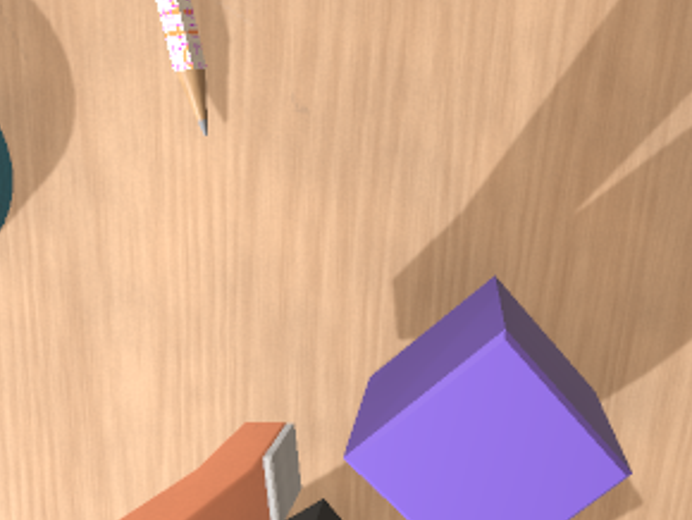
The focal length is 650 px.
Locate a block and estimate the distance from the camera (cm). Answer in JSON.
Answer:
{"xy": [485, 435], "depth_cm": 12.8}

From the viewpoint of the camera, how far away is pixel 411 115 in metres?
0.16

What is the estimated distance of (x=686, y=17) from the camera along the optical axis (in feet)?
0.46

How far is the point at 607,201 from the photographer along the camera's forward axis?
0.503 ft

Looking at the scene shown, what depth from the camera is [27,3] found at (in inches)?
6.63
